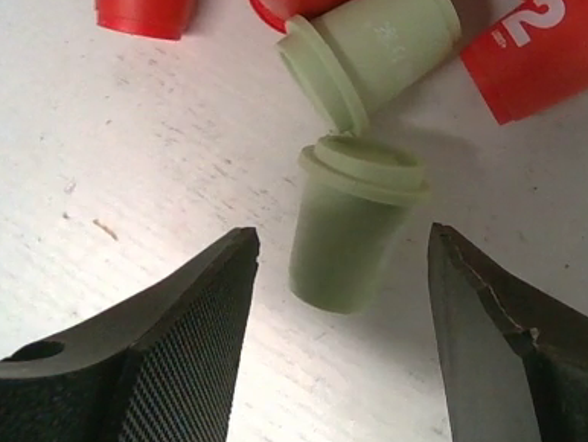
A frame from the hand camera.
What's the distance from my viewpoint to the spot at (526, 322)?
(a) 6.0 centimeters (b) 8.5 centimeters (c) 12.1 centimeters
(b) 8.5 centimeters
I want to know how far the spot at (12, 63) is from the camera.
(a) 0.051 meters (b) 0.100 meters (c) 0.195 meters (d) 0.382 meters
(c) 0.195 meters
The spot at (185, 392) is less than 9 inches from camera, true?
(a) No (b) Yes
(b) Yes
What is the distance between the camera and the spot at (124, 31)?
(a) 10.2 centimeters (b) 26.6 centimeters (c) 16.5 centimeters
(c) 16.5 centimeters
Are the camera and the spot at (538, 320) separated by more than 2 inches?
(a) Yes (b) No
(a) Yes
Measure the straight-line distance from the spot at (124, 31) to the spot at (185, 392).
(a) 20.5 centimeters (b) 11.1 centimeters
(b) 11.1 centimeters
